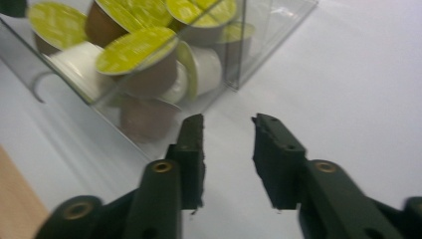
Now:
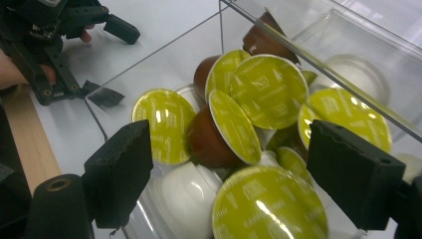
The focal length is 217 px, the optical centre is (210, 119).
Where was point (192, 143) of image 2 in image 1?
[87, 33]
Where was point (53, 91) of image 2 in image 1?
out of view
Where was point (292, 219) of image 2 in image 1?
[151, 42]
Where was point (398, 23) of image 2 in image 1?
out of view
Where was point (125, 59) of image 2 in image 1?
hidden
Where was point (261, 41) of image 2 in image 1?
out of view
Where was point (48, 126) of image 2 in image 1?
out of view
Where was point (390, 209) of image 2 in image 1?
on the gripper
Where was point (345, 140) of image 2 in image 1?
on the gripper
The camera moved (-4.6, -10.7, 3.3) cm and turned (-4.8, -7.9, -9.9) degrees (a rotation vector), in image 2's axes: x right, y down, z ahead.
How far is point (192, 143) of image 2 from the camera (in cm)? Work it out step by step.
Match in image 1: (87, 33)
Lens distortion: small
With the camera's turn undone = (87, 33) rotated by (4.8, 7.9, 9.9) degrees = (137, 0)
Parallax in y = 0 - 143 = -143 px
Pixels from centre = 0 - 119 = -119 px
Depth = (focal length * move down - pixels from centre * move ahead) / parallax = (217 * (-10.7) - (-119) * 3.3) / (-143) = (-2321.9 - (-392.7)) / (-143) = -1929.2 / (-143) = 13.5 cm
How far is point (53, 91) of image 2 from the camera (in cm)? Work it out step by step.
Match in image 1: out of view, so can't triangulate
Estimated depth: about 20.1 cm
